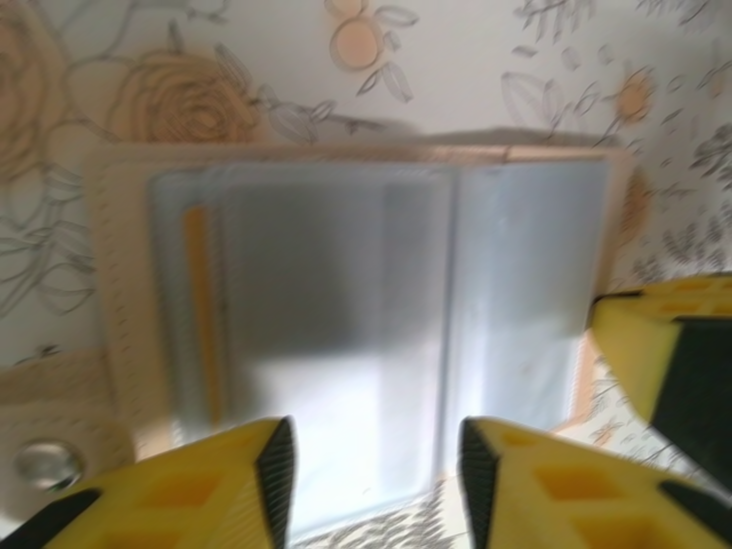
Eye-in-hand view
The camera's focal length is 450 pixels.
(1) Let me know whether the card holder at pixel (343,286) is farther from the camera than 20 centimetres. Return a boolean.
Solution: false
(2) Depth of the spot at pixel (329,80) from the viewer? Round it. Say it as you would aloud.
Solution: ten centimetres
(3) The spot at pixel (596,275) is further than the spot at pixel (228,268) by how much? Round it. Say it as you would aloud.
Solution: six centimetres
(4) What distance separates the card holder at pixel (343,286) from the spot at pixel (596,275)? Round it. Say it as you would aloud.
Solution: ten centimetres
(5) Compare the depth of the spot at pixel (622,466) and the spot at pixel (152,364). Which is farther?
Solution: the spot at pixel (152,364)
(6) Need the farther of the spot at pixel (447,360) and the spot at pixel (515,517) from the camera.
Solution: the spot at pixel (447,360)
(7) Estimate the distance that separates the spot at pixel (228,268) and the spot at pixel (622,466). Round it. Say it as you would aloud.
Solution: eight centimetres
